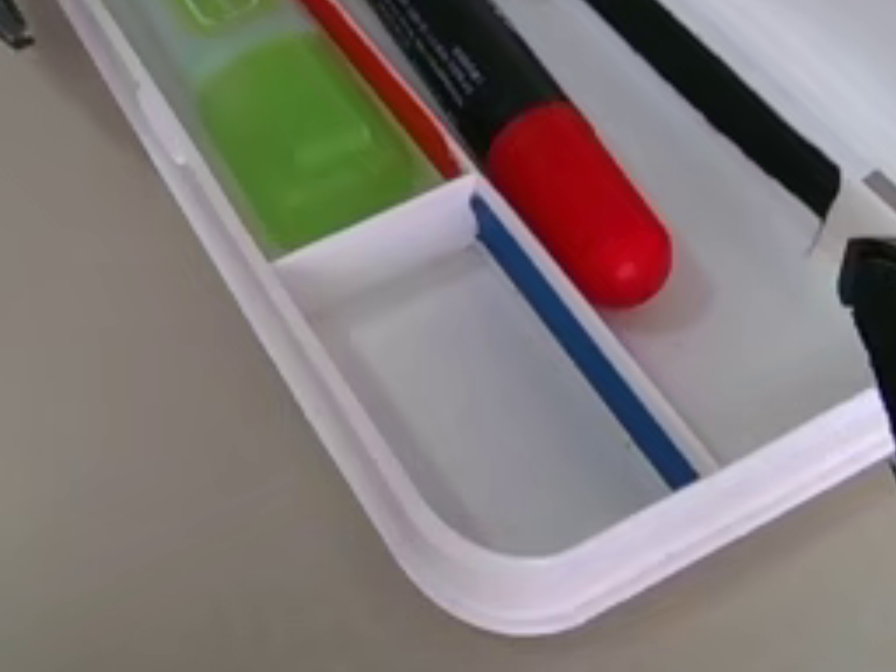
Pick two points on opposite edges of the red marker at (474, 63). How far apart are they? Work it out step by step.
Actual size ≈ 1.8 cm
Opposite edges: (434, 96), (516, 30)
Apparent size = sqrt((516 - 434)^2 + (96 - 30)^2) = 105 px
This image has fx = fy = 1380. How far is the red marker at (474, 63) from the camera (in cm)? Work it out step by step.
Depth = focal length * actual size / apparent size = 1380 * 1.8 / 105 = 23.7 cm
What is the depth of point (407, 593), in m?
0.192
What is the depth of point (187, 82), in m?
0.252
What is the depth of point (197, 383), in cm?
22.1
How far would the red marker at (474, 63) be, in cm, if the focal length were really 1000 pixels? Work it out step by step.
Depth = focal length * actual size / apparent size = 1000 * 1.8 / 105 = 17.1 cm
